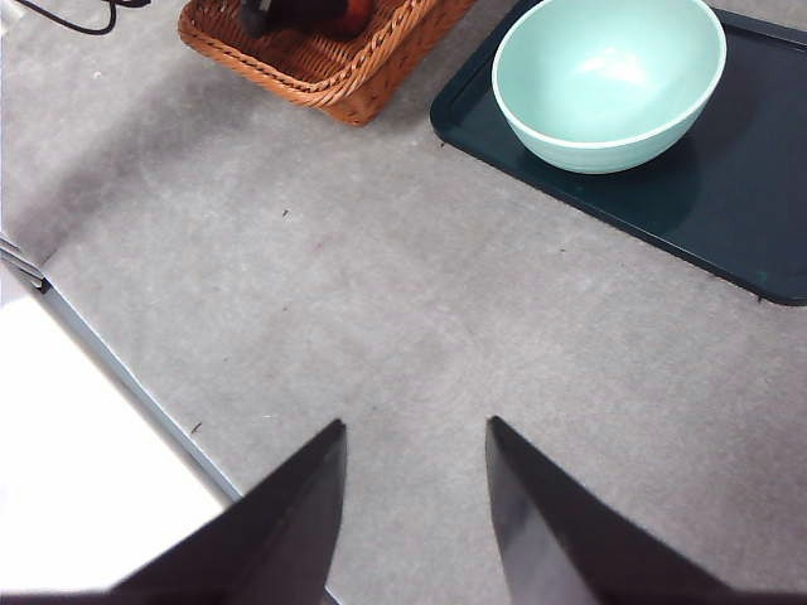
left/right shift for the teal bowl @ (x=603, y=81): Right 4.7 inches
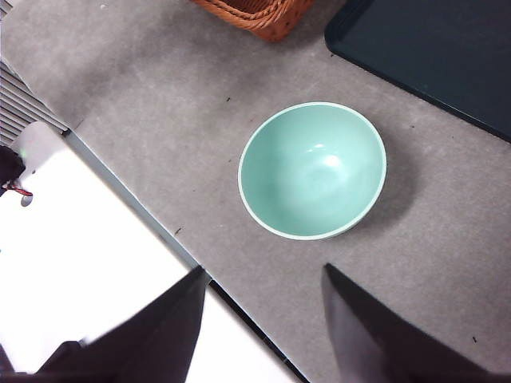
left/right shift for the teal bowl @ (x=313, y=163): Right 1.9 inches
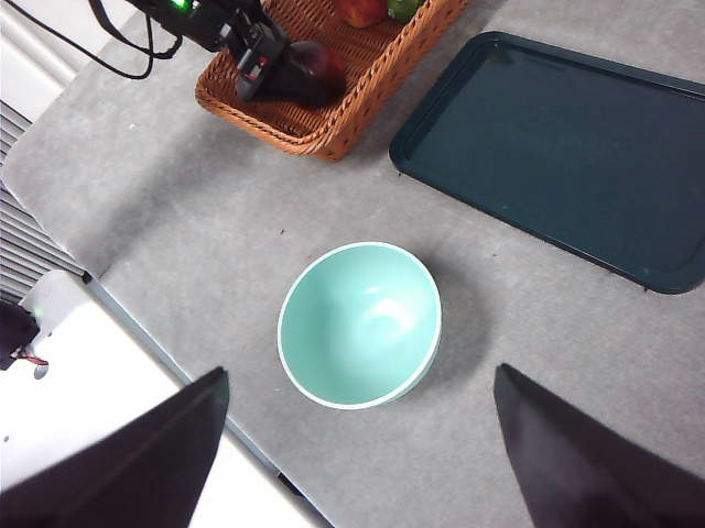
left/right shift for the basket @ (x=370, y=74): Right 0.3 inches
